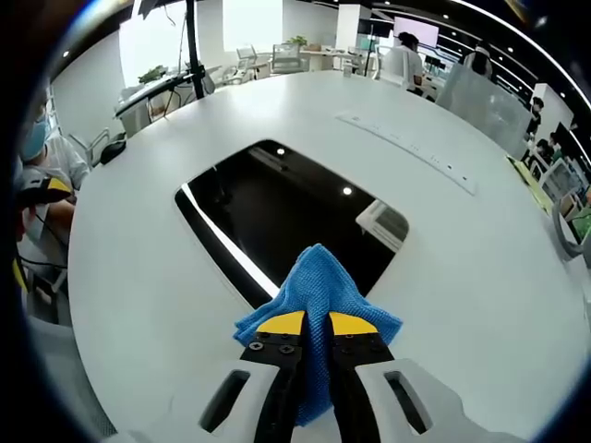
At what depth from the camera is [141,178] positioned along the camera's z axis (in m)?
0.243

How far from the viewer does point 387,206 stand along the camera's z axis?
8.28 inches

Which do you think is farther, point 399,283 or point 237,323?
point 399,283

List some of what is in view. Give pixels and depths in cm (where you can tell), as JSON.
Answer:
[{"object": "cleaning cloth", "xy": [319, 294], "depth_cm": 11.9}, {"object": "mirror", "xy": [276, 211]}, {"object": "white table", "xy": [462, 258], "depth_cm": 17.7}]

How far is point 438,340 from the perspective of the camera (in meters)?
0.126

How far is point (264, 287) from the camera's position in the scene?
0.152 m

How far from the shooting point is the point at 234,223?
0.619 feet

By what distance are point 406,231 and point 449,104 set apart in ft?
3.128

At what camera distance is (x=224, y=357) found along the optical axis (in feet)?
0.390

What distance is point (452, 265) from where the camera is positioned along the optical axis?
17.2 cm

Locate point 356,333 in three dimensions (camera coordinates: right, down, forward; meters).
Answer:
(0.025, 0.053, 0.084)

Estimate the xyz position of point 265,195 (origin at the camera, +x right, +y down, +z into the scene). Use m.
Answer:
(-0.045, -0.034, 0.213)

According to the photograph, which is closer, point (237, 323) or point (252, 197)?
point (237, 323)

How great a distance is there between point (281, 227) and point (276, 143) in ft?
0.521

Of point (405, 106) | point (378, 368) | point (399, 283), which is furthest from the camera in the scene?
point (405, 106)

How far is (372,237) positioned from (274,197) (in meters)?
0.112

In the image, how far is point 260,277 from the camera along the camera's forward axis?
158mm

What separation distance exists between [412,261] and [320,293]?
11.3cm
